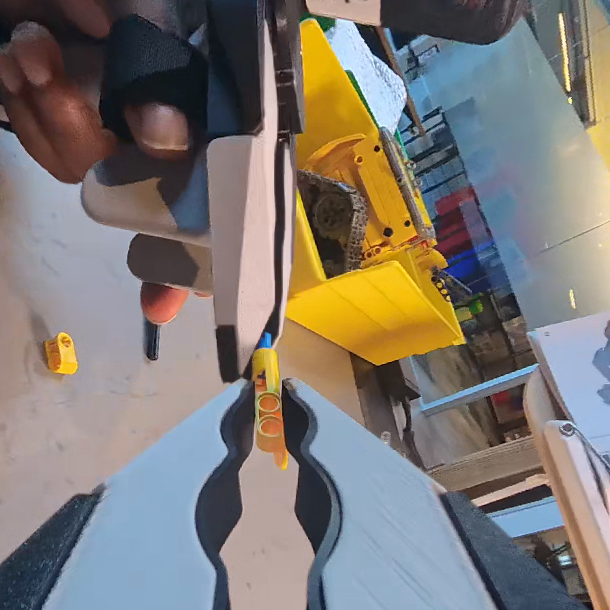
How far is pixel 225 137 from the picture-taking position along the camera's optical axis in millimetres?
162

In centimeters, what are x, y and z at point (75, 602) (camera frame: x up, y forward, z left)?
(-4.0, 6.6, 3.1)

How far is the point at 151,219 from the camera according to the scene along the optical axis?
6.65 inches

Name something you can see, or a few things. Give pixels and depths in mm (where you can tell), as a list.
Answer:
- blue pin [263,340]: 165 mm
- black pin [151,337]

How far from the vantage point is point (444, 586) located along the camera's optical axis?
71mm

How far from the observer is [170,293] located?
0.716 ft

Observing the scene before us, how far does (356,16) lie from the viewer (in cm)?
24.6

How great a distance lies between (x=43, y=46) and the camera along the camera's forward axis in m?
0.207

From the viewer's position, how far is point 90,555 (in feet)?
0.243

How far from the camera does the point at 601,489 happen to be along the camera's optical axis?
0.392 m

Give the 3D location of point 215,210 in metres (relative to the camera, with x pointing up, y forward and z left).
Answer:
(0.023, 0.158, 0.025)
